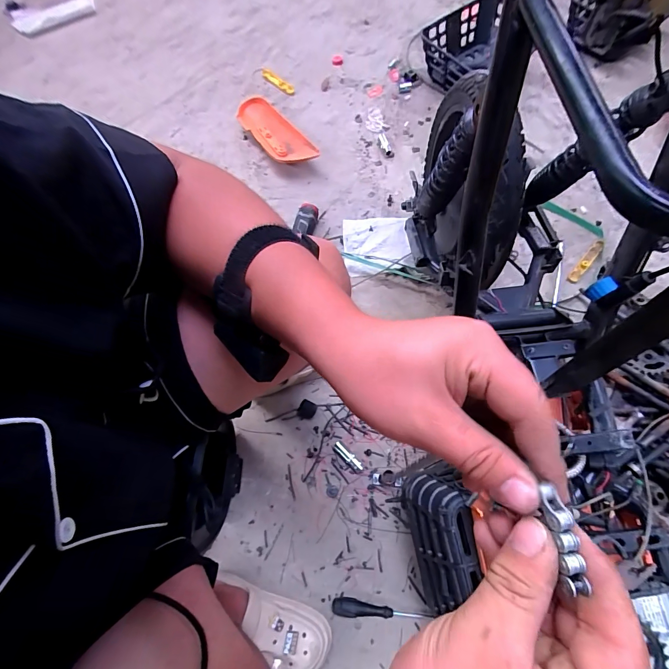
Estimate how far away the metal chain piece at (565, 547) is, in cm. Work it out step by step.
Edges: (548, 483), (579, 596)
Physical span: about 5.0 cm
Apparent span = sqrt((579 - 548)^2 + (596 - 483)^2) = 117 px
Focal length: about 350 px
Distance = focal length * physical span / apparent span = 350 * 5.0 / 117 = 15.0 cm
